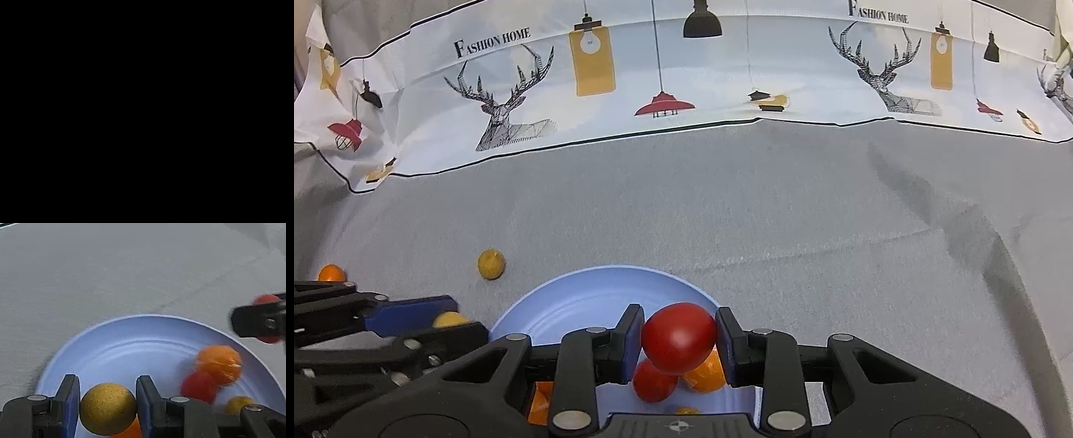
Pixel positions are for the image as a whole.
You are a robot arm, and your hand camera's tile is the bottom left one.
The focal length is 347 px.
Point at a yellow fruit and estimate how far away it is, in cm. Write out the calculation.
Location: (109, 408)
Endpoints: (107, 382), (107, 436)
Apparent span = 436 − 382 = 54 px
Physical span ≈ 2.2 cm
Distance from the camera = focal length × physical span / apparent span = 347 × 2.2 / 54 = 14.1 cm
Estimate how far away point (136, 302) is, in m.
0.361
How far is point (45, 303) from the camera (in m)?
0.343
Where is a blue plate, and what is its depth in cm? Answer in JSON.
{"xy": [73, 356], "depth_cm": 27.5}
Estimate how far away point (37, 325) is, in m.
0.320
